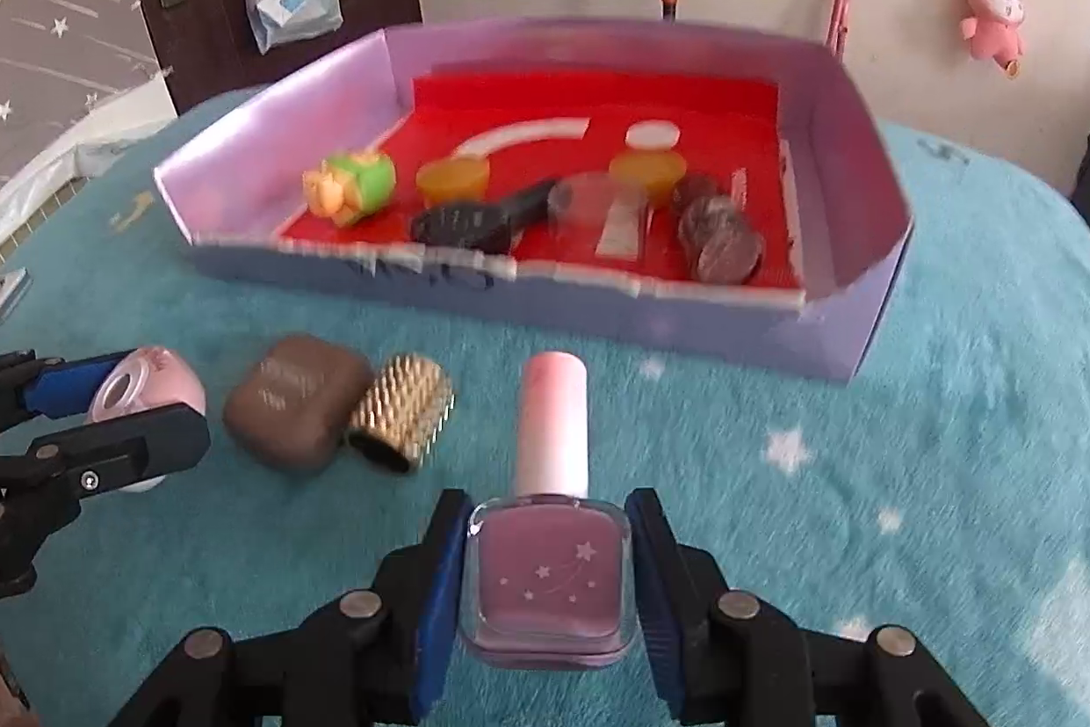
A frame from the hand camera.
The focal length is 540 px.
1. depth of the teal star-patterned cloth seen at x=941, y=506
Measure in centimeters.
13.1 centimeters
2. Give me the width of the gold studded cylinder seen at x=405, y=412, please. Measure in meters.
0.025 meters
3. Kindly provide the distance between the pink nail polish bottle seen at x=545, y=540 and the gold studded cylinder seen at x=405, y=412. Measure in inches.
2.6 inches
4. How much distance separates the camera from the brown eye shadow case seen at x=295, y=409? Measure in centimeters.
16.0 centimeters
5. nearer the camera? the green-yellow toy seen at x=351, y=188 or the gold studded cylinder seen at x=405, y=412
the gold studded cylinder
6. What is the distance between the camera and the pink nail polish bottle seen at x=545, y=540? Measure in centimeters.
10.3 centimeters
